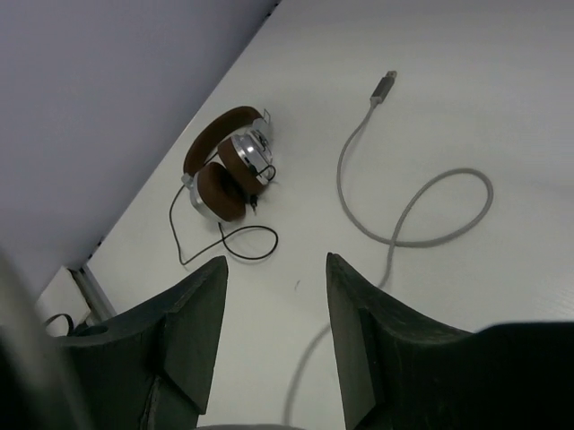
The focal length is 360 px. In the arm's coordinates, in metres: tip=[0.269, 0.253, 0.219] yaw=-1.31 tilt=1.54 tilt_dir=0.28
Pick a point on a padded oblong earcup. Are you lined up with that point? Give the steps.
Padded oblong earcup: pixel (218, 188)
Spot straight below the gripper: (410, 369)
Error right in the image ≈ -0.169 m
Error up in the image ≈ 0.218 m
Image right, in the arm's axes = (cos(yaw), sin(yaw)) = (cos(-1.31), sin(-1.31)) = (0.258, -0.966)
Image up, in the arm's axes = (-sin(yaw), cos(yaw)) = (0.966, 0.258)
Move = error right × image right + error up × image up = -0.169 × (0.258, -0.966) + 0.218 × (0.966, 0.258) = (0.167, 0.219) m
New position = tip + move = (0.269, 0.253) + (0.167, 0.219) = (0.436, 0.472) m
Distance to move = √(0.167² + 0.219²) = 0.275 m
Lined up (within 0.02 m)? 0.275 ≥ 0.02, so no
